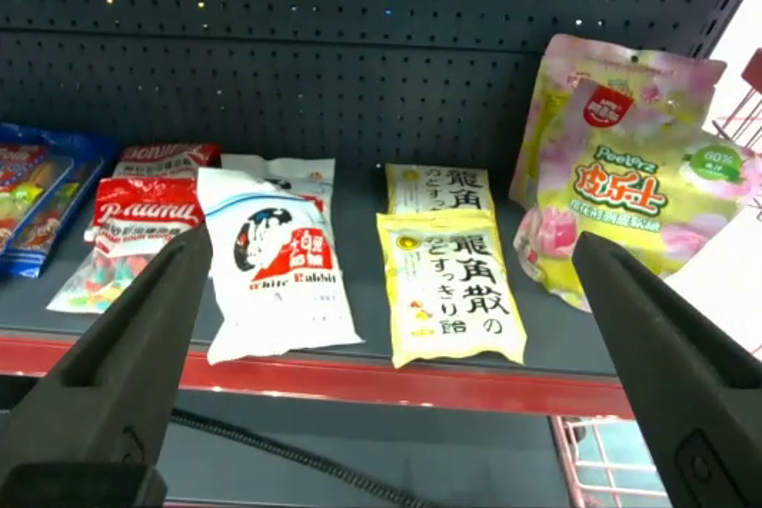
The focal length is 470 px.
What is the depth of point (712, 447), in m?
0.078
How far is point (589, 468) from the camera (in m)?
0.777
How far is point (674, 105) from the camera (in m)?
0.474
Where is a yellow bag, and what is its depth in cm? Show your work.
Location: (455, 316)
Edge pixels: (388, 296), (506, 282)
Apparent span = sqrt((506 - 388)^2 + (296 - 282)^2) = 119 px
Actual span ≈ 12.1 cm
Distance = focal length * actual span / apparent span = 470 * 12.1 / 119 = 47.8 cm
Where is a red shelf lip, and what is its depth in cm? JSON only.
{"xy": [512, 392], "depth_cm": 43.9}
